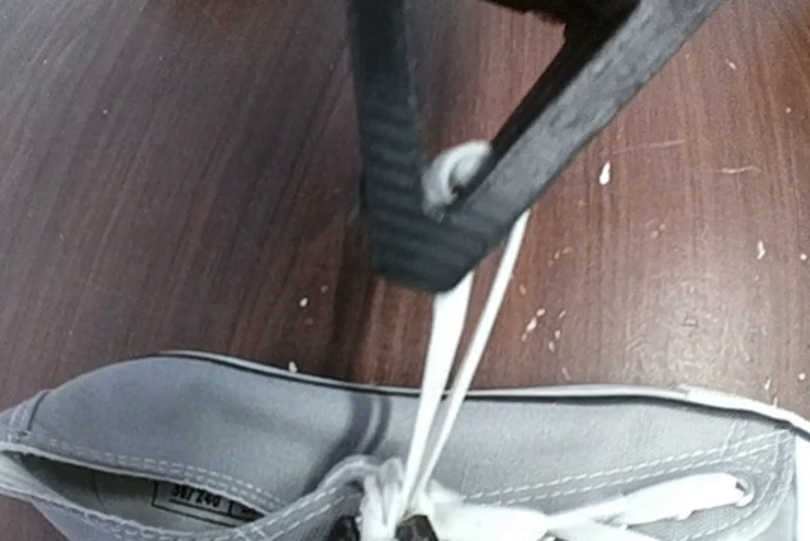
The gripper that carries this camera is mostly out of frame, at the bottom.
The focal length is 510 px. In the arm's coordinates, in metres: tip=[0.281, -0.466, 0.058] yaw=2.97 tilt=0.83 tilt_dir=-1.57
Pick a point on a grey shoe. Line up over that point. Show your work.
Grey shoe: at (179, 464)
Going straight down, the gripper lands at: (381, 539)
Gap right in the picture ≈ -0.049 m
Gap up in the picture ≈ 0.014 m
Picture right, in the arm's axes = (cos(yaw), sin(yaw)) = (cos(2.97), sin(2.97)) = (-0.985, 0.171)
Picture up, in the arm's axes = (-sin(yaw), cos(yaw)) = (-0.171, -0.985)
Move = gap right * picture right + gap up * picture up = -0.049 * (-0.985, 0.171) + 0.014 * (-0.171, -0.985) = (0.046, -0.022) m
Target = tip + move = (0.281, -0.466) + (0.046, -0.022) = (0.327, -0.488) m
Length of the move = sqrt(0.046^2 + (-0.022)^2) = 0.051 m
Lined up to begin with (within 0.02 m)? 0.051 >= 0.02, so no
